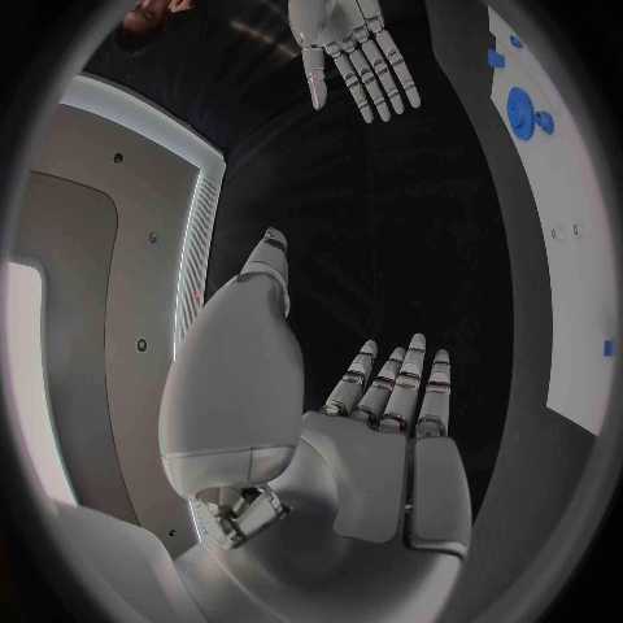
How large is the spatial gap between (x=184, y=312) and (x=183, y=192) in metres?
0.850

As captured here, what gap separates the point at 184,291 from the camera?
4.039 ft

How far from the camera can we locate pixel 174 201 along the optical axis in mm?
1110

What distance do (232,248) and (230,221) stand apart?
0.200m

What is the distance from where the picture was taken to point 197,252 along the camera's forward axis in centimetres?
128.0

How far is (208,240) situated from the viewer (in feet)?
4.318

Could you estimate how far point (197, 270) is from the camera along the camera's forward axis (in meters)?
1.286

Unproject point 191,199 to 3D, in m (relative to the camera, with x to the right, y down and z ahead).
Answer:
(-1.102, -0.825, 1.237)

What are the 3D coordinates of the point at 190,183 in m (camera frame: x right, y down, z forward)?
(-1.127, -0.949, 1.207)

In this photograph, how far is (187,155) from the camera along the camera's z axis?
1119 millimetres

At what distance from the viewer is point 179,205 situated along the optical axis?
115.5 centimetres

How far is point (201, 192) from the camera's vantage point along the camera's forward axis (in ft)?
4.110

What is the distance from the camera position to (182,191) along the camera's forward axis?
1.157m

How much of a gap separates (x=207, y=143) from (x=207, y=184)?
0.380 metres

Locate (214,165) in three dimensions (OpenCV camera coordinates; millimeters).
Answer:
(-930, -1112, 1280)

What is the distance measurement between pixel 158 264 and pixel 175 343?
51.8 cm
